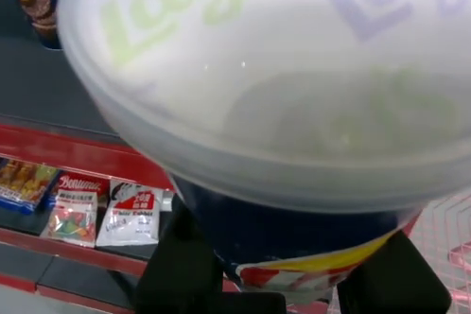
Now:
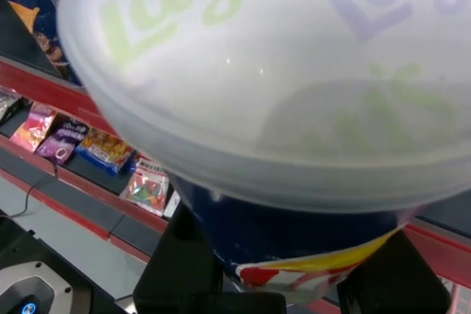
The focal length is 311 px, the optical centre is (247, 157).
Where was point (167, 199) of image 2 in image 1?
[98, 227]
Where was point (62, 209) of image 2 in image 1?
out of view
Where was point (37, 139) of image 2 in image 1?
out of view
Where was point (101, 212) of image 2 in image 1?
[22, 262]
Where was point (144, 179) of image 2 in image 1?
[67, 211]
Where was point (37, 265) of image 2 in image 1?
out of view
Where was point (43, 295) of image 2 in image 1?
out of view
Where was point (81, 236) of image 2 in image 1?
[1, 296]
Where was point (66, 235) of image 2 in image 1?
out of view
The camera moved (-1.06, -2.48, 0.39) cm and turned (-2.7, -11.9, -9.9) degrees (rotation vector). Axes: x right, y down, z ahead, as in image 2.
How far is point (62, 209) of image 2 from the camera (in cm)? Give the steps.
Same point in image 1: out of view, so can't triangulate
Estimated depth ≈ 123.3 cm
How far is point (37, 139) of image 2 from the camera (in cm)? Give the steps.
Same point in image 1: out of view, so can't triangulate
Estimated depth ≈ 86.1 cm
